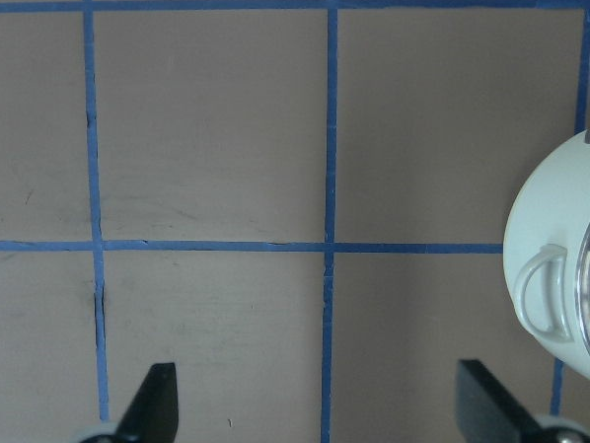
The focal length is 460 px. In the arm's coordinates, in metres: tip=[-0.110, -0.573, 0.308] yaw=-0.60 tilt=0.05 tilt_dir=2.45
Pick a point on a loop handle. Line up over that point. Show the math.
Loop handle: pixel (541, 289)
Spot straight below the gripper: (303, 234)
Offset right in the picture ≈ 0.184 m
Offset up in the picture ≈ -0.028 m
Picture right, in the arm's axes = (cos(yaw), sin(yaw)) = (cos(-0.60), sin(-0.60)) = (0.825, -0.565)
Picture up, in the arm's axes = (-sin(yaw), cos(yaw)) = (0.565, 0.825)
Move = offset right × picture right + offset up × picture up = 0.184 × (0.825, -0.565) + (-0.028) × (0.565, 0.825) = (0.136, -0.127) m
Goal = tip + move = (-0.110, -0.573) + (0.136, -0.127) = (0.026, -0.700) m
Distance to move = √(0.136² + (-0.127)²) = 0.186 m
Lined up before the move (within 0.02 m)? 0.186 ≥ 0.02, so no
